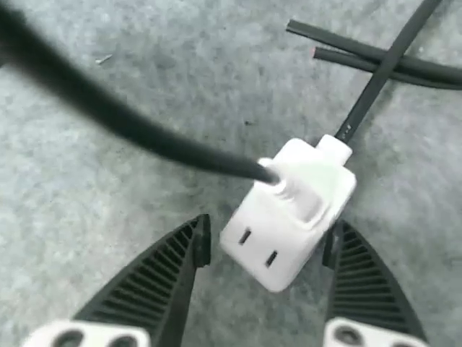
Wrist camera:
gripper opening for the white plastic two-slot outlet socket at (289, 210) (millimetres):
30
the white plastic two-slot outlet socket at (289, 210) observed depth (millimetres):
114
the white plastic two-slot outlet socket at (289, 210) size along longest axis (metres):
0.060
